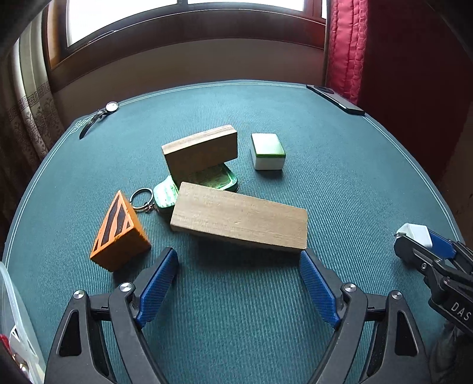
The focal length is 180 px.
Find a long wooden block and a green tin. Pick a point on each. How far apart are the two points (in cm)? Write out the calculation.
Long wooden block: at (239, 220), depth ≈ 11.1 cm
Green tin: at (165, 196), depth ≈ 13.0 cm
Offset in the image plane ≈ 5.7 cm
Depth offset = 13.0 - 11.1 = 1.9 cm
Total distance = sqrt(offset in the image plane^2 + depth offset^2) = sqrt(5.7^2 + 1.9^2) = 6.0 cm
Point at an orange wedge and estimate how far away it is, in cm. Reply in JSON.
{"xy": [119, 233], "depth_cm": 9.8}
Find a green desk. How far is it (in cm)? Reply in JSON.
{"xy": [354, 183], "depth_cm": 17.2}
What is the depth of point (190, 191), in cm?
11.3
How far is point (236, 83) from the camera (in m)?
0.367
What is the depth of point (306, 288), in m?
0.108
